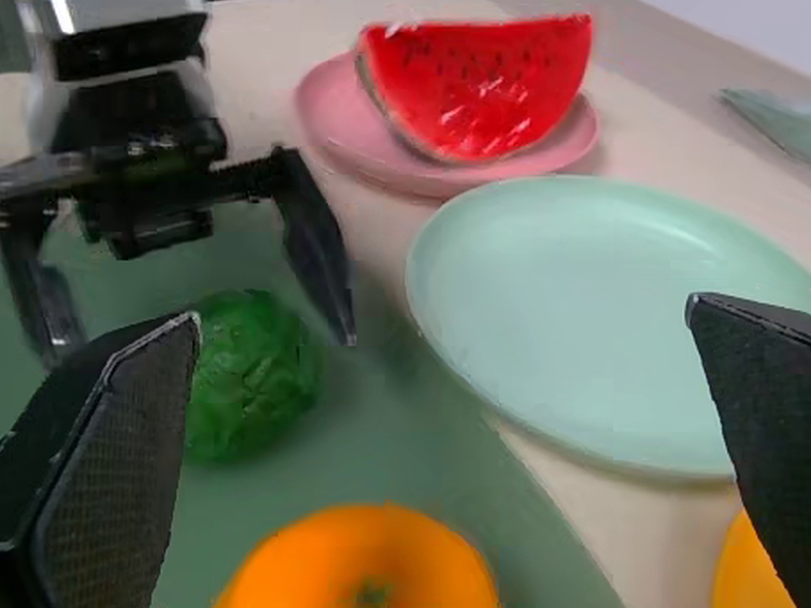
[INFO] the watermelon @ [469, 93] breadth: 0.08 metres
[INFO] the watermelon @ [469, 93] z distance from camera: 0.42 metres
